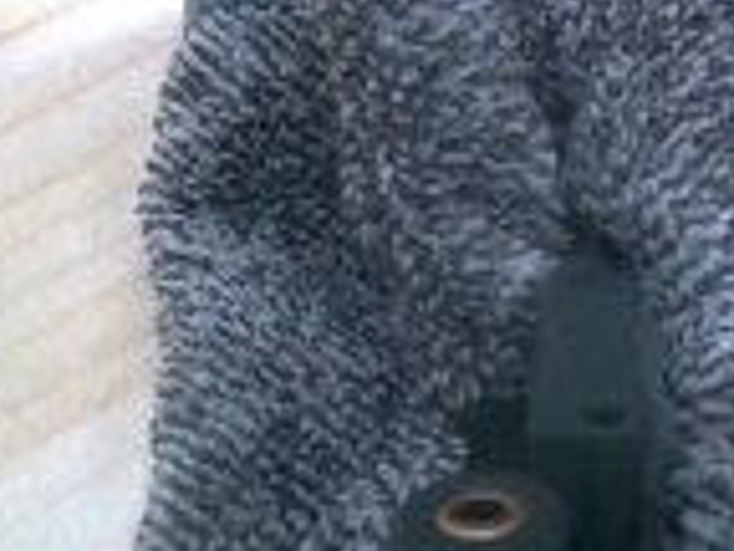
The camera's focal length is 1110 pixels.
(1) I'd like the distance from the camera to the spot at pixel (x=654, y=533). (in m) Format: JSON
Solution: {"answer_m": 0.078}
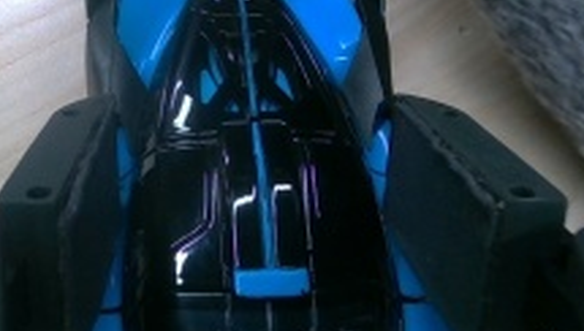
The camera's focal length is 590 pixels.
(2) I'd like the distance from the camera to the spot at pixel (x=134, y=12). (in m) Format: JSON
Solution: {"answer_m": 0.104}
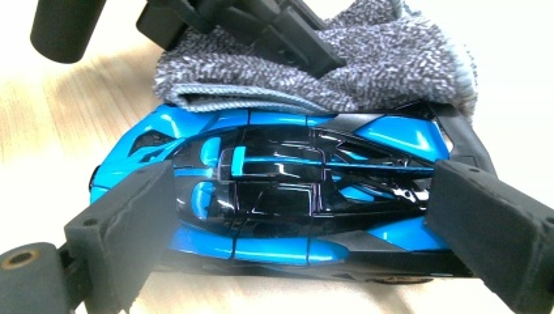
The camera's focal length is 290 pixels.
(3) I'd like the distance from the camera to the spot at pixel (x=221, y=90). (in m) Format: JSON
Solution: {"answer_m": 0.116}
